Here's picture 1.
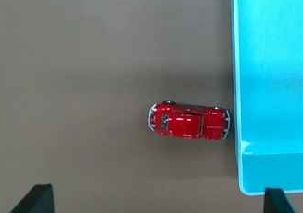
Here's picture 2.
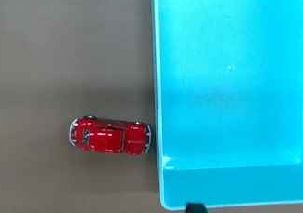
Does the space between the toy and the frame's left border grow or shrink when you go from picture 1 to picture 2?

Shrink.

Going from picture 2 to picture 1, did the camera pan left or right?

Left.

